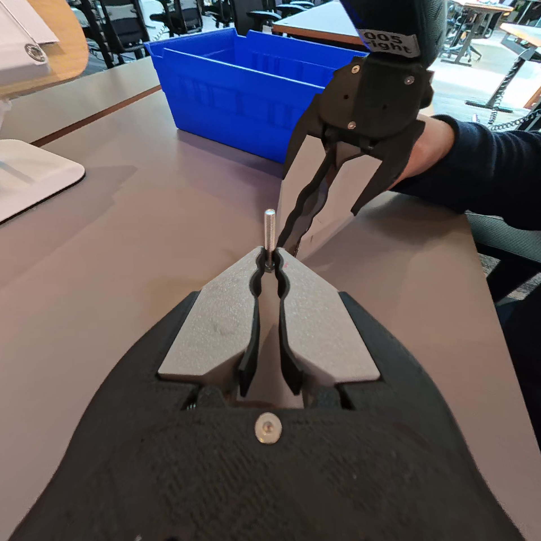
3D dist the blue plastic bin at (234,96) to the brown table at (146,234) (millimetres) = 215
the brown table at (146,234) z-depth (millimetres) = 236
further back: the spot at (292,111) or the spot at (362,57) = spot at (292,111)
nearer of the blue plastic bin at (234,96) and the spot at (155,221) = spot at (155,221)
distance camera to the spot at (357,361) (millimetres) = 68
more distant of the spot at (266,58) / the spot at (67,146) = spot at (266,58)
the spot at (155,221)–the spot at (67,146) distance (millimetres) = 222
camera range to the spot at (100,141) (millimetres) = 341
